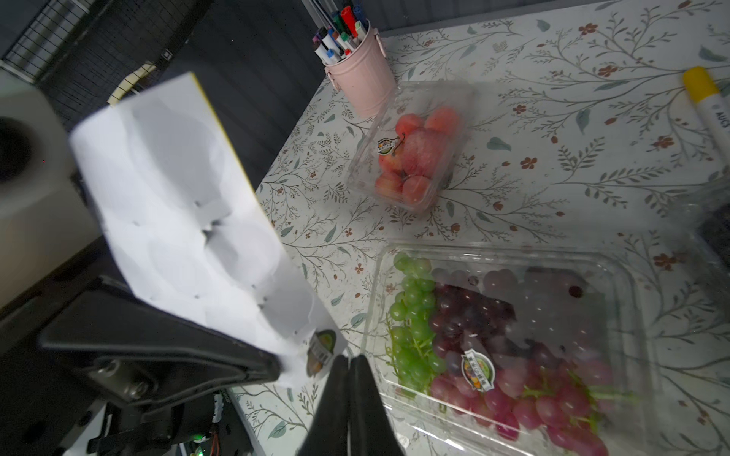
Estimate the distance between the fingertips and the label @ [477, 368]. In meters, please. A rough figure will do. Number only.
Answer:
0.13
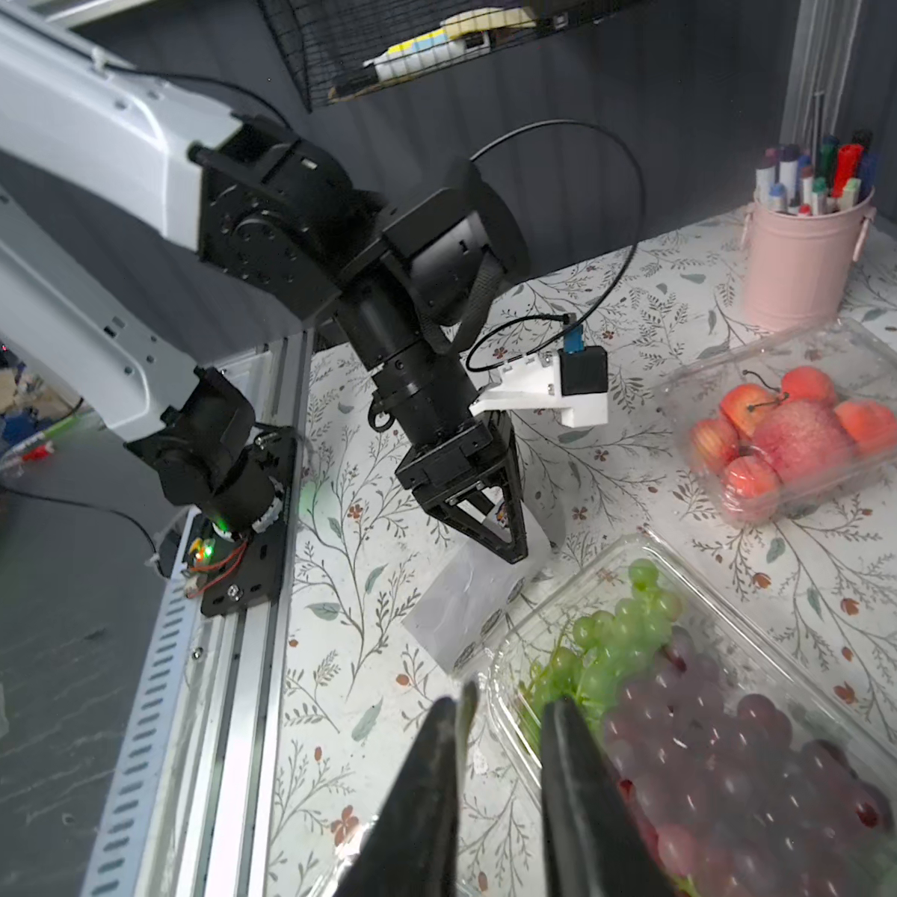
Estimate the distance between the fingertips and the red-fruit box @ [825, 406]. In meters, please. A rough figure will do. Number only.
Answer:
0.40
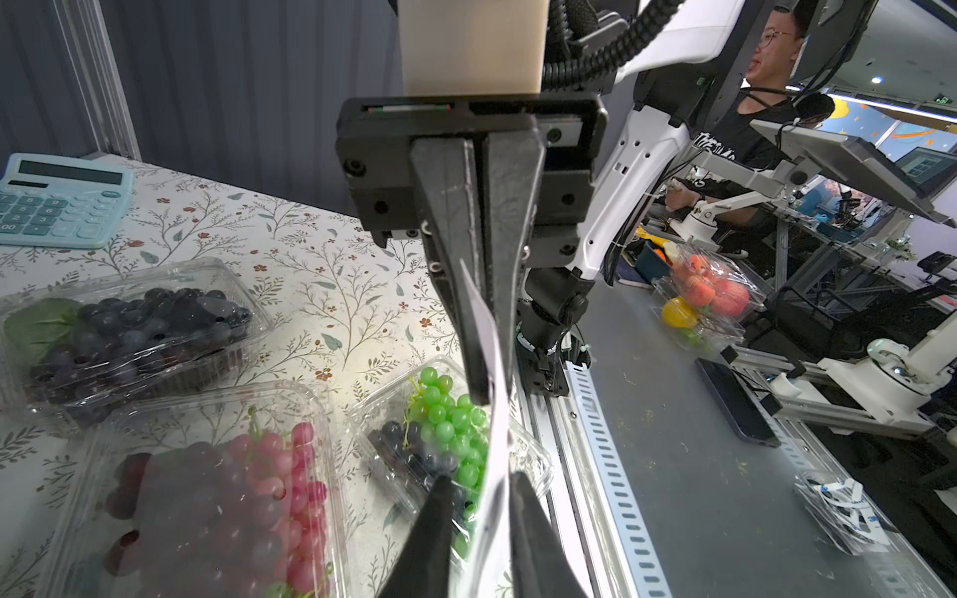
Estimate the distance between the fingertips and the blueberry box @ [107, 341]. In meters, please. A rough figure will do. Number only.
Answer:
0.37
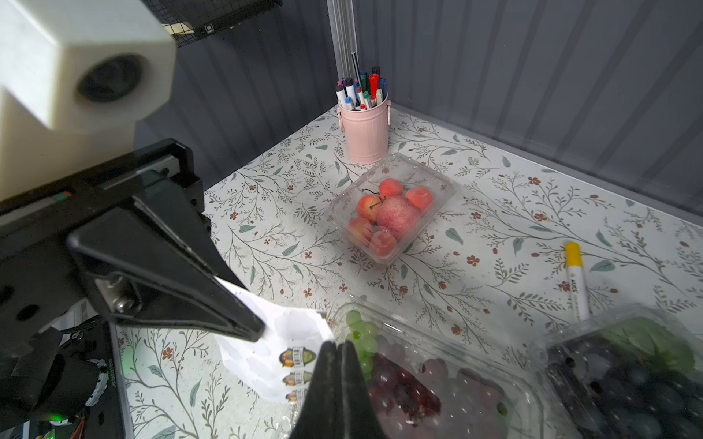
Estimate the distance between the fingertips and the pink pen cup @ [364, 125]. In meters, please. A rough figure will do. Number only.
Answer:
0.43
